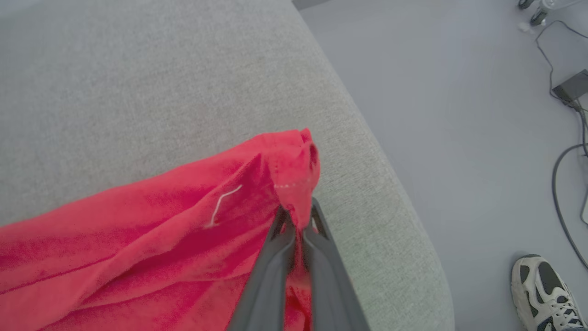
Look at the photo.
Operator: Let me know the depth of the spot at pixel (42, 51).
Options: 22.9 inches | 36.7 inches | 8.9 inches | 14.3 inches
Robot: 8.9 inches
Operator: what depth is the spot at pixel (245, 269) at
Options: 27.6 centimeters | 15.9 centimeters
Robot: 15.9 centimeters
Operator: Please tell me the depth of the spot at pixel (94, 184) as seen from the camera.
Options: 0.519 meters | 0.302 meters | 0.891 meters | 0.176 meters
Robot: 0.176 meters
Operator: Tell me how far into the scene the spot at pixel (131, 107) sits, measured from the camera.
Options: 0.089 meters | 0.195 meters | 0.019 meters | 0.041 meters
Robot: 0.195 meters
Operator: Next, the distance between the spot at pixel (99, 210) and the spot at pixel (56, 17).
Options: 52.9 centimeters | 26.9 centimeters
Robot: 26.9 centimeters
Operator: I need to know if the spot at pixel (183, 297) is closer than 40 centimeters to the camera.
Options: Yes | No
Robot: Yes
